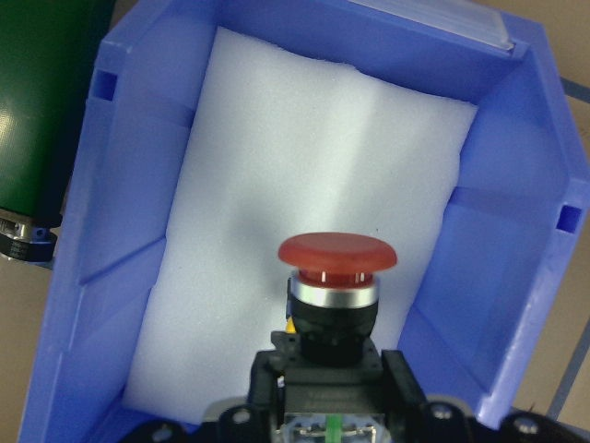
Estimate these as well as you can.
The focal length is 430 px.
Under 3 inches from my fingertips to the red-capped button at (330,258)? Yes
